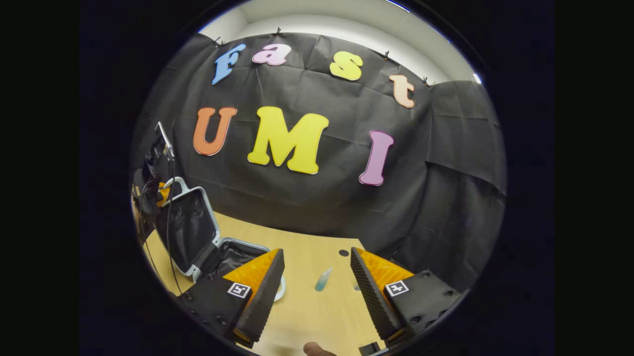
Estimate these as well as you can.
[request] What depth would a depth sensor at the camera report for the small blue-green tube at pixel [323, 280]? No need to be exact.
[reply] It's 44 cm away.
[request] What depth would a depth sensor at the camera report for the surface at [334, 207]? No need to be exact.
[reply] It's 86 cm away.
[request] What depth would a depth sensor at the camera report for the surface at [198, 101]? No need to be exact.
[reply] It's 66 cm away.
[request] What depth would a depth sensor at the camera report for the surface at [271, 129]? No need to be exact.
[reply] It's 73 cm away.
